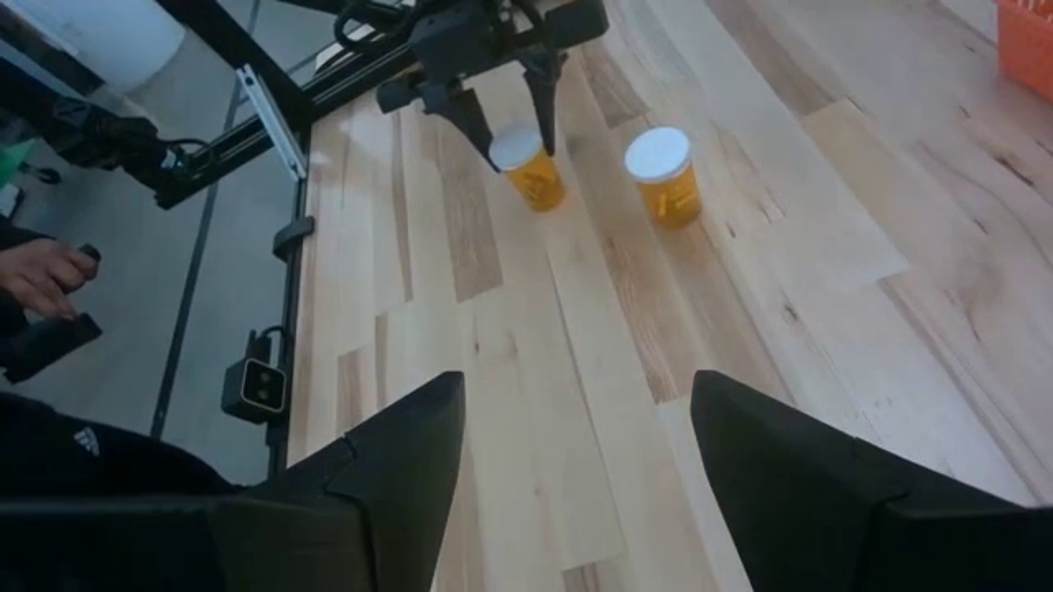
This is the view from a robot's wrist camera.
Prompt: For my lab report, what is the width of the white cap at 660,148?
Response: 43 millimeters.

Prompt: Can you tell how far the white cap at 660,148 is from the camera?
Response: 367 millimeters.

